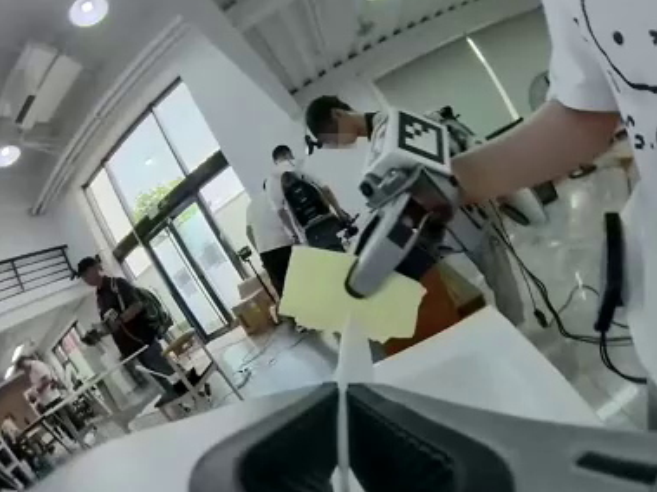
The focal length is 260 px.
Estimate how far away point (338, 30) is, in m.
2.405
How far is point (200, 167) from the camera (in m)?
4.064
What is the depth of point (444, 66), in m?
3.236
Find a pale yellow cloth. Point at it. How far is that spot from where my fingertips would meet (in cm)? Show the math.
Where the fingertips would meet: at (357, 378), depth ≈ 11.0 cm
Pale yellow cloth: at (314, 295), depth ≈ 23.1 cm
Ahead = object depth − fingertip depth = 23.1 − 11.0 = 12.1 cm
Right of the fingertips ≈ -3.0 cm
Down from the fingertips ≈ -2.0 cm
Straight-line distance = √(ahead² + right² + down²) = √(12.1² + (-3.0)² + (-2.0)²) = 12.6 cm
